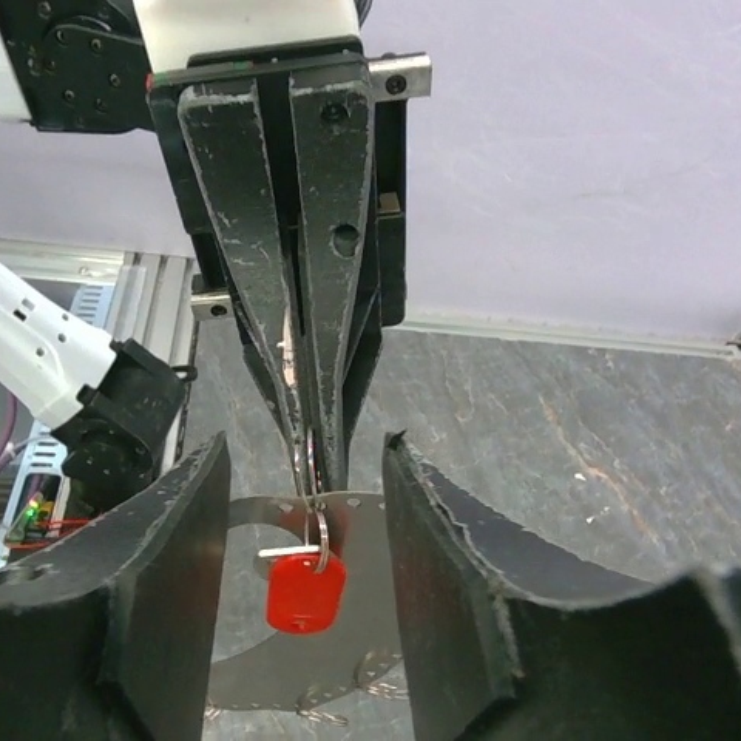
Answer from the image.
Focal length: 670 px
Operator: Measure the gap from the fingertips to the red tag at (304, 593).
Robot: roughly 62 mm
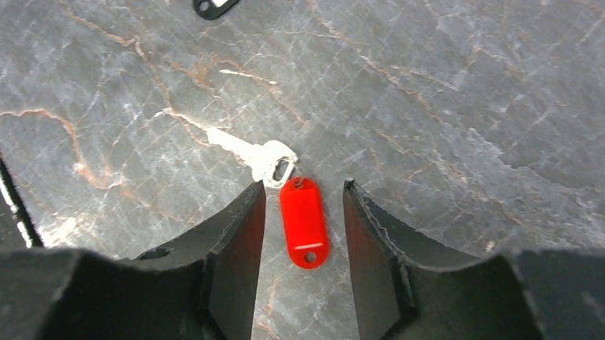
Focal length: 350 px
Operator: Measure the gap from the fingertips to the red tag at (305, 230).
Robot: roughly 37 mm
